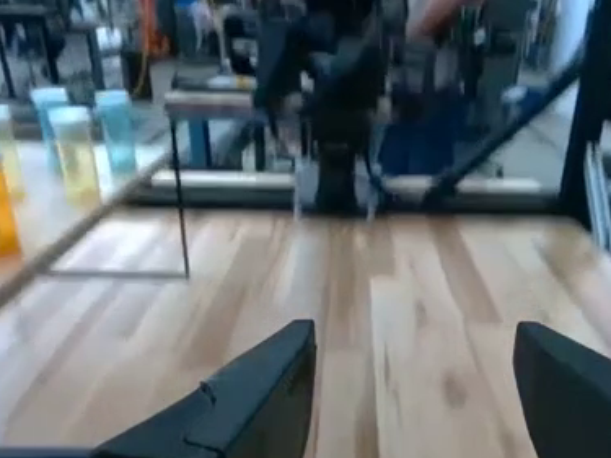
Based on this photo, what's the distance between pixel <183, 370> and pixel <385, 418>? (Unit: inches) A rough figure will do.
7 in

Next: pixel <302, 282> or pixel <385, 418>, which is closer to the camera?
pixel <385, 418>

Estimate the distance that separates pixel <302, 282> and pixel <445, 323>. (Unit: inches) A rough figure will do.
7 in

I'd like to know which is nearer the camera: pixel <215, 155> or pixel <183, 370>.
pixel <183, 370>

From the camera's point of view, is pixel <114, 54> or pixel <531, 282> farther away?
pixel <114, 54>

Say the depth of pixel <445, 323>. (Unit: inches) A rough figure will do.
20 in

